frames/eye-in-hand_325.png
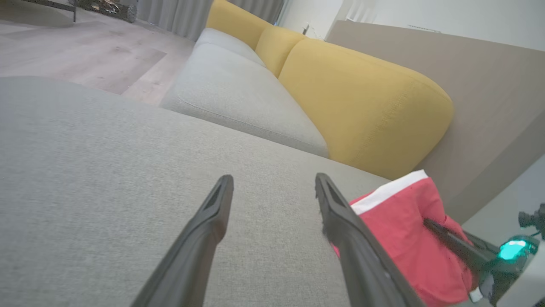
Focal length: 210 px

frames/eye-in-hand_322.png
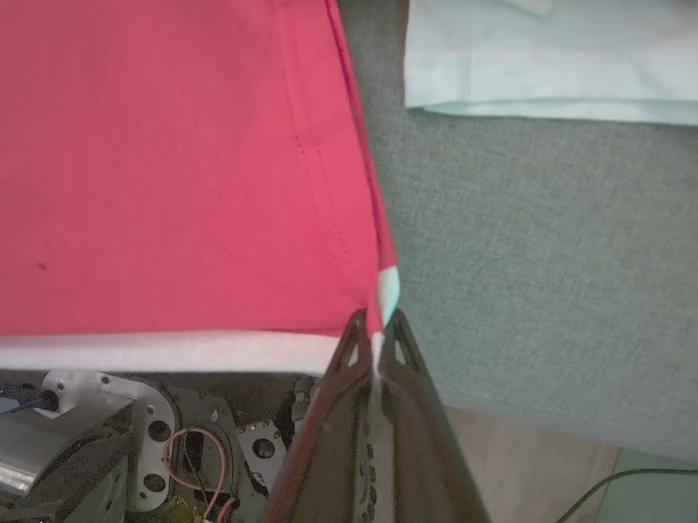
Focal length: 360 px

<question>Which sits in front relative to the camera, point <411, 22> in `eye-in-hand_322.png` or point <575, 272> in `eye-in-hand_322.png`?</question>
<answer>Point <411, 22> in `eye-in-hand_322.png`.</answer>
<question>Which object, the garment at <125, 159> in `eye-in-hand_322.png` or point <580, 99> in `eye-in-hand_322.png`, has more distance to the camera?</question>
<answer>The garment at <125, 159> in `eye-in-hand_322.png`.</answer>
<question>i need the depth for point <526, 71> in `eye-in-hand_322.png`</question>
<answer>13.0 centimeters.</answer>
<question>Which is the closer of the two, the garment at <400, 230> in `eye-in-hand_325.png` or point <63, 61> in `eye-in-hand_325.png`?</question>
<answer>The garment at <400, 230> in `eye-in-hand_325.png`.</answer>
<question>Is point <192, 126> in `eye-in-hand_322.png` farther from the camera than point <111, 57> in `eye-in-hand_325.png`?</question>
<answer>No.</answer>
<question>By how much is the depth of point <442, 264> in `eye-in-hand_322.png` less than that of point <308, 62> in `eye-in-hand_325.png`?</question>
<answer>101.5 centimeters.</answer>
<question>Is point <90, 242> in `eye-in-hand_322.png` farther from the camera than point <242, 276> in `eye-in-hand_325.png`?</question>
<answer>No.</answer>
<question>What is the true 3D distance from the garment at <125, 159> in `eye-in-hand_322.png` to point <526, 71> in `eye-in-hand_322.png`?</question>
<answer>16.0 centimeters.</answer>
